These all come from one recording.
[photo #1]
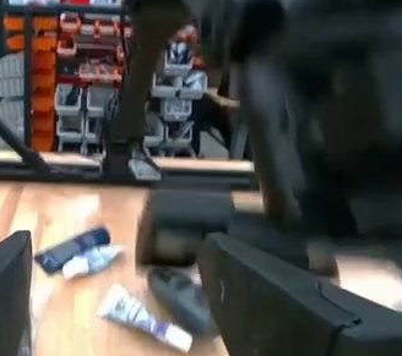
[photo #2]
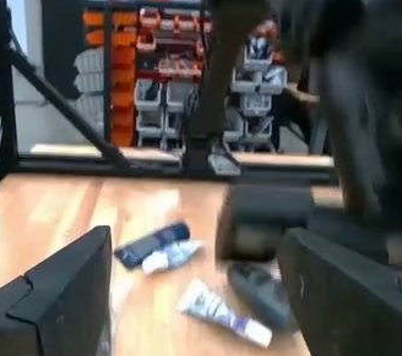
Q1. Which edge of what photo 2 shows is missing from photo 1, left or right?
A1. left

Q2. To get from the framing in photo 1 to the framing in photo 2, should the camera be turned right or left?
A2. left

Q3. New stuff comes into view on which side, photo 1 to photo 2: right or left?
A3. left

